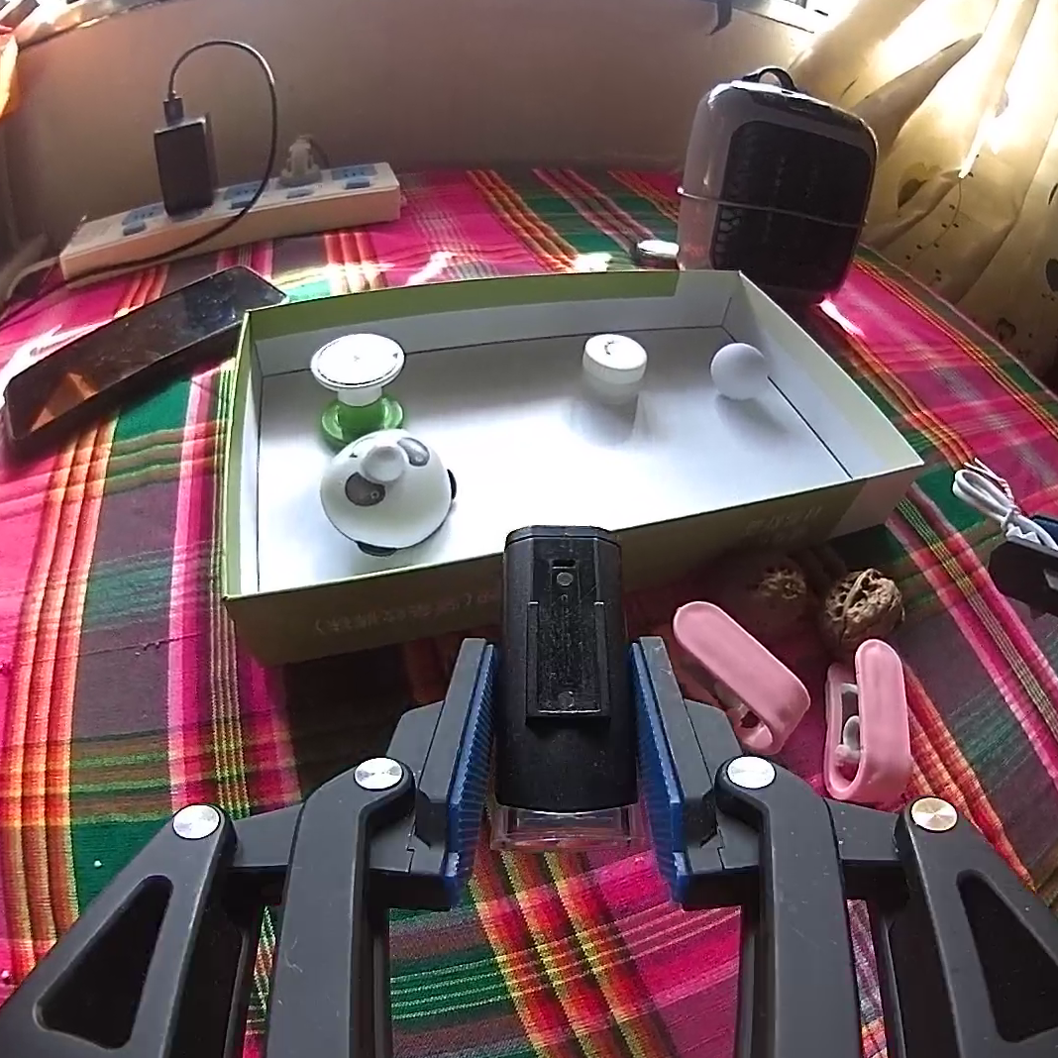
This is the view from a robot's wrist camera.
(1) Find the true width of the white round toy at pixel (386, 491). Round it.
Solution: about 4 centimetres
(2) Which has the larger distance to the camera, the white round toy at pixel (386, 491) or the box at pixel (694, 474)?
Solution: the box
